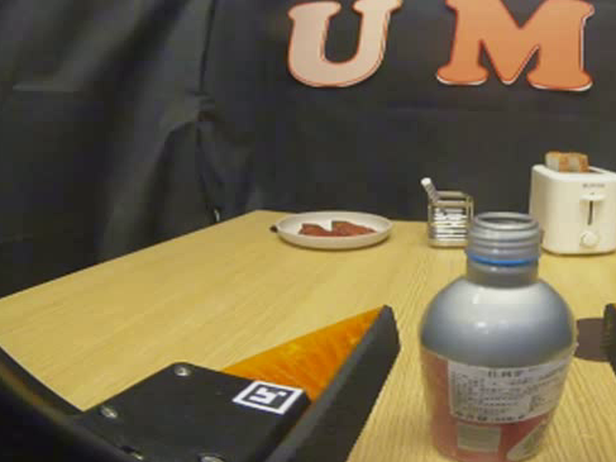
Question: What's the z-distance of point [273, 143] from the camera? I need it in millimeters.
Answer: about 1159 millimeters

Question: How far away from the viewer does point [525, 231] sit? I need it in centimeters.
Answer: about 14.8 centimeters

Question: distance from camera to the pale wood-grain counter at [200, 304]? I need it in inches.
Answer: about 19.7 inches

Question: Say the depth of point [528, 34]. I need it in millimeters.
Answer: about 776 millimeters

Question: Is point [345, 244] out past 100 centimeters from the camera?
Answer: no

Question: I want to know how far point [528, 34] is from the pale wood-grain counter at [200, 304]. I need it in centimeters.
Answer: about 94.3 centimeters

